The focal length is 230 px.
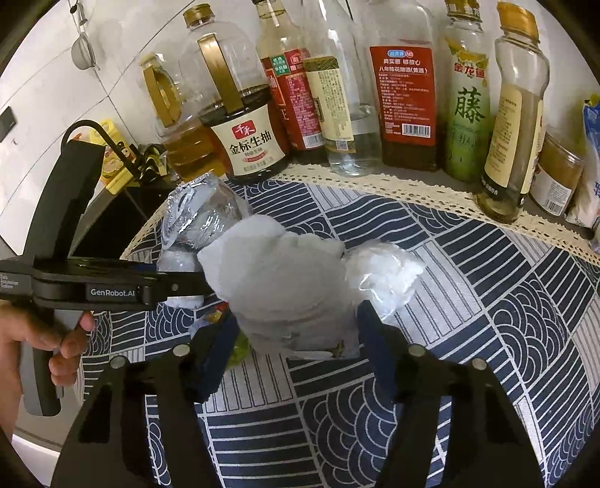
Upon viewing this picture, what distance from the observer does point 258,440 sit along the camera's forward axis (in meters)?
0.113

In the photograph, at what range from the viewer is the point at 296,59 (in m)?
0.180

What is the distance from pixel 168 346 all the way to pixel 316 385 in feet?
0.464

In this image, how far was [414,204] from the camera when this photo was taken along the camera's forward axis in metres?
0.199

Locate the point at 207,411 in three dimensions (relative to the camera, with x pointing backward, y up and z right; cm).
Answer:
(-13.3, -12.3, -6.8)

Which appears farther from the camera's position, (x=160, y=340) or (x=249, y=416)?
(x=160, y=340)

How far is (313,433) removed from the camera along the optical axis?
0.110 meters

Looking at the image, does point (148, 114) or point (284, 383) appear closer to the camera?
point (284, 383)

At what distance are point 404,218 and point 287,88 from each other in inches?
7.23

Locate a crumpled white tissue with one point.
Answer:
(278, 277)

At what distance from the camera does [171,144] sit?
0.292 metres

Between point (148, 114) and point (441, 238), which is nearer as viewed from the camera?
point (441, 238)

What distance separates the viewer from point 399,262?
0.130 meters

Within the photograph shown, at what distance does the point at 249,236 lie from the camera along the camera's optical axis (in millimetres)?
158

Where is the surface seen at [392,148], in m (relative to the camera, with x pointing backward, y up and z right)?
(-0.223, 0.112, 0.106)

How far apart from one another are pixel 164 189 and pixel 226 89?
30.1cm

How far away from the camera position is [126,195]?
58.2 centimetres

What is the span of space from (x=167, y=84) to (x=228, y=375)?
14.18 inches
